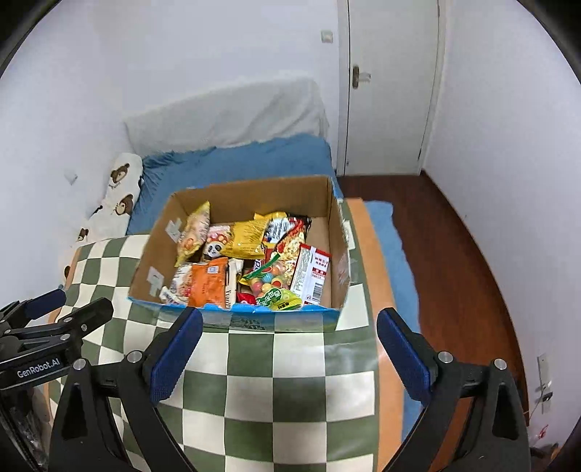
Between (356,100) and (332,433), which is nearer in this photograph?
(332,433)

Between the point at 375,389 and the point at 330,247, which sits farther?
the point at 330,247

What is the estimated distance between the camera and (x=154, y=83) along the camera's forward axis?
1.02 m

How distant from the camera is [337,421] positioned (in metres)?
0.24

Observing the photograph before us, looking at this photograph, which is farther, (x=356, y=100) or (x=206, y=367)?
(x=356, y=100)

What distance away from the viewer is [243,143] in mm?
1446

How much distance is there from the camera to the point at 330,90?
4.134 feet

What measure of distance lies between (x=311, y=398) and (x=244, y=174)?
1.15 m

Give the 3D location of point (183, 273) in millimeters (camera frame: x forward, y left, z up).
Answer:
(371, 194, -53)

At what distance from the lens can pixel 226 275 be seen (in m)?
0.36

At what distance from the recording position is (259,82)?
45.52 inches

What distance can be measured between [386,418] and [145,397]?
0.33 m

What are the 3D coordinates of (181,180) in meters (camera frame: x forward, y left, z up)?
(1.213, 0.668, 0.393)

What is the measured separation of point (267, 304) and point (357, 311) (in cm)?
13.9

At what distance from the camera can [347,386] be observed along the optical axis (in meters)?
0.27

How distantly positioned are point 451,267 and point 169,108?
221.4 cm

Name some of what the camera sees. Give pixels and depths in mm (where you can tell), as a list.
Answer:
- yellow bag [245, 238]: 365 mm
- red-and-white pack [312, 277]: 350 mm
- wooden floor [453, 254]: 1291 mm
- green-and-white checked blanket [275, 378]: 284 mm
- open cardboard box [337, 232]
- orange pack [206, 283]: 329 mm

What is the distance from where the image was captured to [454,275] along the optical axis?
1.19 metres
